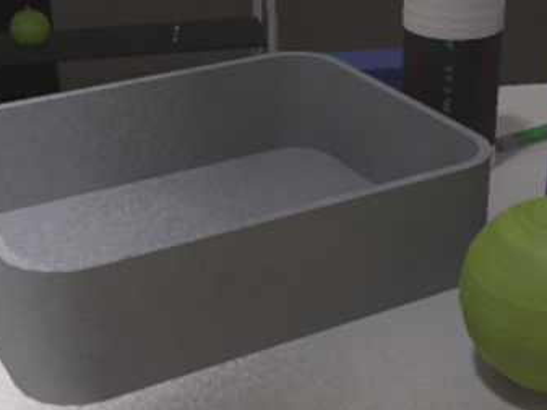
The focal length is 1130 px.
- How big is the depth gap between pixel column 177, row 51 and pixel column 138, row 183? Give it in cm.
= 155.3
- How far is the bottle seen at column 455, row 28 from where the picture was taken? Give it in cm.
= 58.7
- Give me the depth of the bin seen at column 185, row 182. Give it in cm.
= 62.6
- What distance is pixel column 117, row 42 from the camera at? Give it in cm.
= 221.8
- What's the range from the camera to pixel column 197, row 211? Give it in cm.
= 59.3
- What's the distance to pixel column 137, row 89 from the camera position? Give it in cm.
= 60.6
